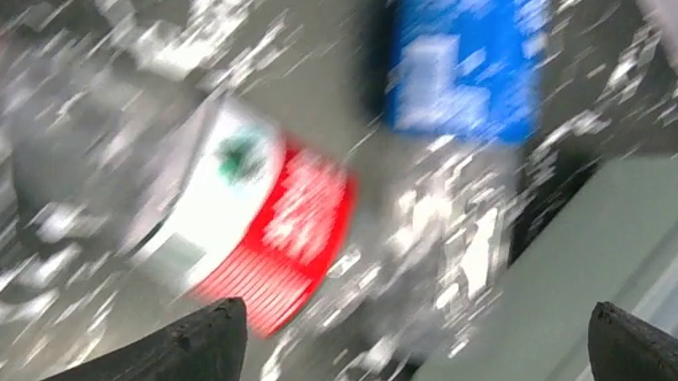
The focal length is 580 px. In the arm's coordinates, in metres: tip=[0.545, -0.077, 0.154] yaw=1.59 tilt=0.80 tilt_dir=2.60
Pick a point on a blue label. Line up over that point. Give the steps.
Blue label: pixel (468, 47)
Spot straight below the gripper: (310, 250)
Offset right in the picture ≈ 0.063 m
Offset up in the picture ≈ 0.076 m
Picture right, in the arm's axes = (cos(yaw), sin(yaw)) = (cos(1.59), sin(1.59)) = (-0.019, 1.000)
Picture up, in the arm's axes = (-sin(yaw), cos(yaw)) = (-1.000, -0.019)
Move = offset right * picture right + offset up * picture up = 0.063 * (-0.019, 1.000) + 0.076 * (-1.000, -0.019) = (-0.077, 0.062) m
New position = tip + move = (0.545, -0.077) + (-0.077, 0.062) = (0.468, -0.015) m
Length of the move = sqrt((-0.077)^2 + 0.062^2) = 0.099 m
Lined up to begin with (within 0.02 m)? 0.099 >= 0.02, so no
